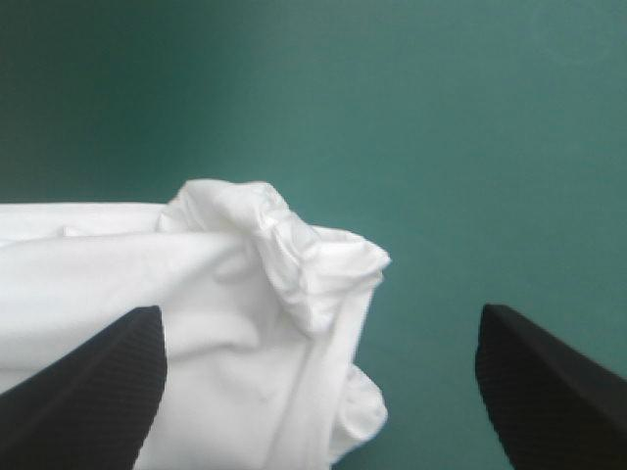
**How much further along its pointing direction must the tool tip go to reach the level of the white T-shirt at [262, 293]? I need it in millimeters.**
125 millimeters

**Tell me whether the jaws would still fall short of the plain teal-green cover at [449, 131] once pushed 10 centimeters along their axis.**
Yes

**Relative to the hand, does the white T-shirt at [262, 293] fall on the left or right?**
Left

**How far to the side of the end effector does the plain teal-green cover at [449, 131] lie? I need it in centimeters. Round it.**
9 centimeters right

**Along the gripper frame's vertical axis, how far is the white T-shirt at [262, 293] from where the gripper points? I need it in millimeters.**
59 millimeters down

